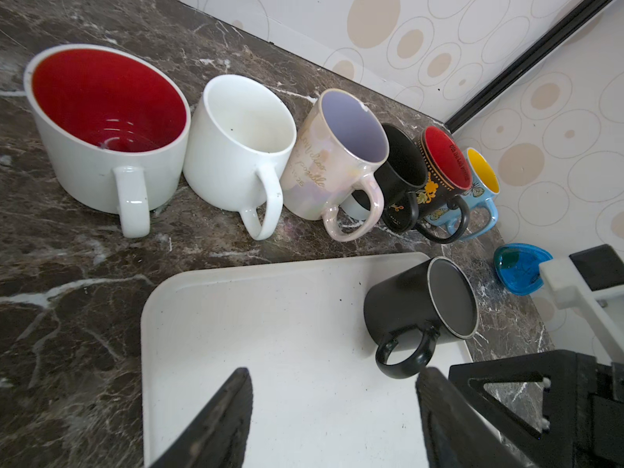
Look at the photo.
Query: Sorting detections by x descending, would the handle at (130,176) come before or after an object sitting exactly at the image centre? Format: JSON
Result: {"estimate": "after"}
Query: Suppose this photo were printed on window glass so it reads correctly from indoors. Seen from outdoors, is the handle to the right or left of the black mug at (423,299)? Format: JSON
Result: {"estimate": "right"}
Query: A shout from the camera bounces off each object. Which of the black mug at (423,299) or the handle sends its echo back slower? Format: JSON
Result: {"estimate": "the black mug"}
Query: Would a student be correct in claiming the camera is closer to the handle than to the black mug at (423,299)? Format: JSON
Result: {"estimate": "yes"}
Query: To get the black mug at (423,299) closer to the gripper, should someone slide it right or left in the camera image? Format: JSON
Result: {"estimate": "left"}
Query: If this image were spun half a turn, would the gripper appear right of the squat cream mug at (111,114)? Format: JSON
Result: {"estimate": "no"}
